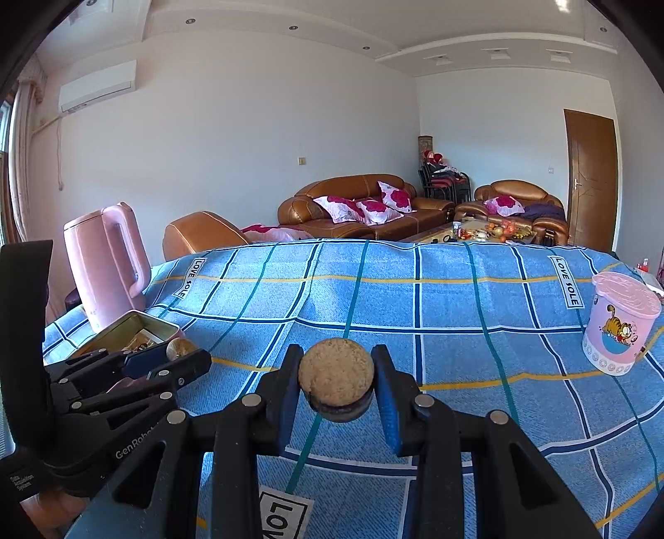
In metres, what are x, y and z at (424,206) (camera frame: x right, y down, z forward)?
(1.160, -1.025, 3.061)

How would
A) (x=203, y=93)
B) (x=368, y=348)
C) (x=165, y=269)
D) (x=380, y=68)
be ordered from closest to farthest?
(x=368, y=348) < (x=165, y=269) < (x=203, y=93) < (x=380, y=68)

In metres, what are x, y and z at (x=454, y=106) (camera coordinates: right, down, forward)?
(1.965, -2.953, 3.095)

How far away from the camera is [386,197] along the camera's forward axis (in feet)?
9.312

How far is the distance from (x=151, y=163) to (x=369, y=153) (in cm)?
269.9

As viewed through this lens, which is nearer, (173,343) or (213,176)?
(173,343)

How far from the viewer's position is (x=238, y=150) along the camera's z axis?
2.098m

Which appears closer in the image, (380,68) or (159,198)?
(159,198)

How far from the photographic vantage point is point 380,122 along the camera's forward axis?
314.9 centimetres

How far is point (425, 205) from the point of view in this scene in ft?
10.076

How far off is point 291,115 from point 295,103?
174 mm

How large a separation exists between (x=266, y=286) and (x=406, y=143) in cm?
413.8

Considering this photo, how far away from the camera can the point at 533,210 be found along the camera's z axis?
7.713 feet

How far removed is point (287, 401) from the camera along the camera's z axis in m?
0.083

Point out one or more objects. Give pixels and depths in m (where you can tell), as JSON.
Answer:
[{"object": "pink cup", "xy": [620, 324]}, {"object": "tin", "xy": [128, 329], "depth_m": 0.280}]

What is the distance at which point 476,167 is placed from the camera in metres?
3.282

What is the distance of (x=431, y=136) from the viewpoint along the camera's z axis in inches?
143.45

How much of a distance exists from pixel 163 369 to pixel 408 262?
0.304m
